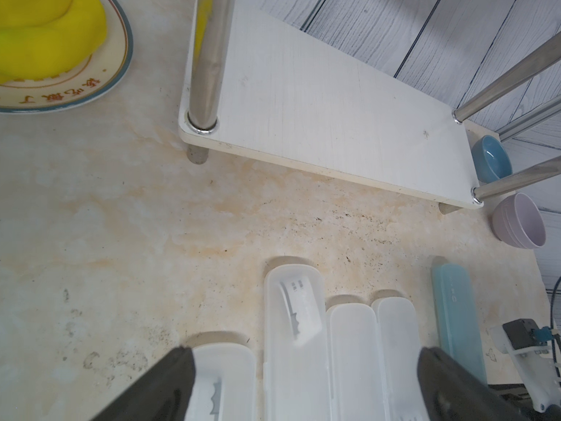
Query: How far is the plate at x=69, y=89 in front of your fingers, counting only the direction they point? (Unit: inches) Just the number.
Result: 8.1
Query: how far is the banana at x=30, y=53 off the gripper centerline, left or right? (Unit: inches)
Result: 8.6 to the left
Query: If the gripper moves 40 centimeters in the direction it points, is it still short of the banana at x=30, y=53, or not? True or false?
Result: False.
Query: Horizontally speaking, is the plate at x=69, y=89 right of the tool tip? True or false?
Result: False.
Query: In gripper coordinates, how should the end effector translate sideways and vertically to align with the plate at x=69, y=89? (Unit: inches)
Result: 8.9 to the left, 3.3 up
